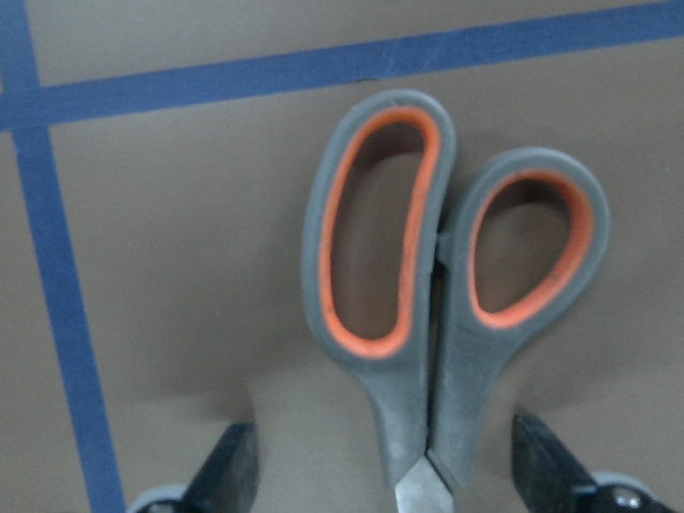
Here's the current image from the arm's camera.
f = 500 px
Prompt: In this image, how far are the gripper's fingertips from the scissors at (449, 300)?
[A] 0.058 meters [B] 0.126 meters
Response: [A] 0.058 meters

